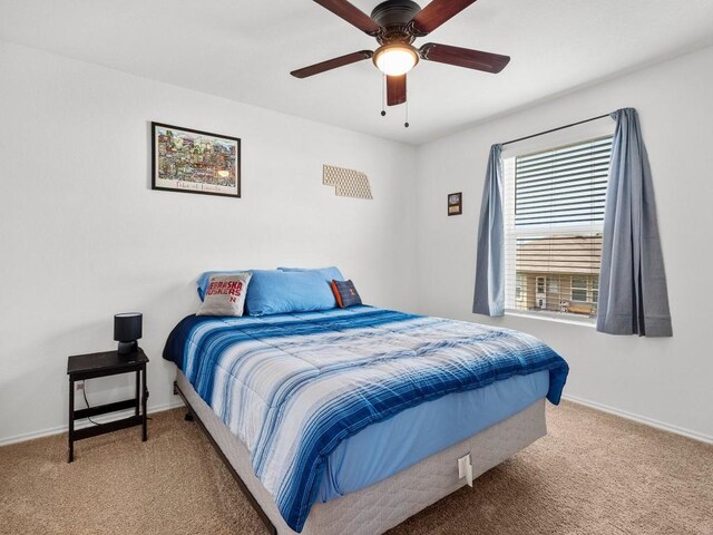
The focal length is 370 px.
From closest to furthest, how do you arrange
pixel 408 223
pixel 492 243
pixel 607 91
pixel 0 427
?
pixel 0 427, pixel 607 91, pixel 492 243, pixel 408 223

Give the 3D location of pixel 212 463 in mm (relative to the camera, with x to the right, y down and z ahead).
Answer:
(-827, 1121, 2143)

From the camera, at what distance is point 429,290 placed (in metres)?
4.51

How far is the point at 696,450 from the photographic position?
7.63 ft

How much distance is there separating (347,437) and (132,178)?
261cm

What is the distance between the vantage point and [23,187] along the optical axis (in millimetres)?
2439

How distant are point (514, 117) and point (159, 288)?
138 inches

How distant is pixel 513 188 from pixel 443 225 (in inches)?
34.2

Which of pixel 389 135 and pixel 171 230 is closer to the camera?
pixel 171 230

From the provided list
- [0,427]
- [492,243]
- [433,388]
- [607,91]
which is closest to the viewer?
[433,388]

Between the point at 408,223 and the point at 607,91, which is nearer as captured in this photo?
the point at 607,91

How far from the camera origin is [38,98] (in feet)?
8.17

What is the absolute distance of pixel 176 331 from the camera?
284 cm

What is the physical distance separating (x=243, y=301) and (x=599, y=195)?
2.98 metres

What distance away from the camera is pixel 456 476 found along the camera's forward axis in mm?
1699

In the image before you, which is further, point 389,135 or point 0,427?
point 389,135

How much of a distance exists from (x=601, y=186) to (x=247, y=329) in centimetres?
295

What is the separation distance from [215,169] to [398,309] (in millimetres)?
2522

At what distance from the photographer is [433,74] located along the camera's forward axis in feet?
9.18

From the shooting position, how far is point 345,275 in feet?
13.3

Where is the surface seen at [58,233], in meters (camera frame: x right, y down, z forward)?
(-2.03, -0.23, 2.55)

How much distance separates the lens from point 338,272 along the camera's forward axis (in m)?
3.69

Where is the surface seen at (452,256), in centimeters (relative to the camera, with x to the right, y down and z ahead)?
(109, -12, 421)
